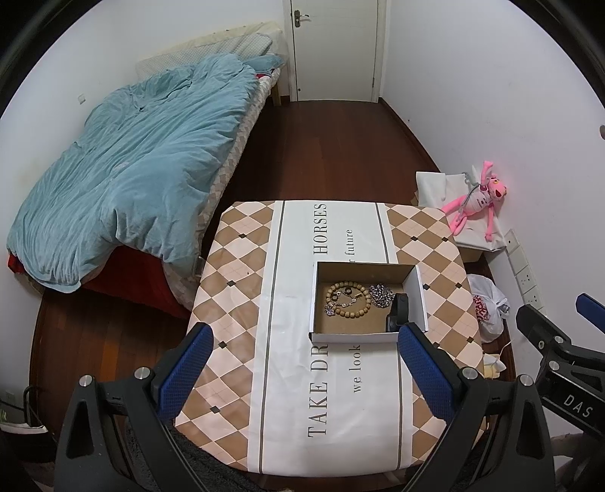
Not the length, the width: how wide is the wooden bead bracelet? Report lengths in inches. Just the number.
3.2

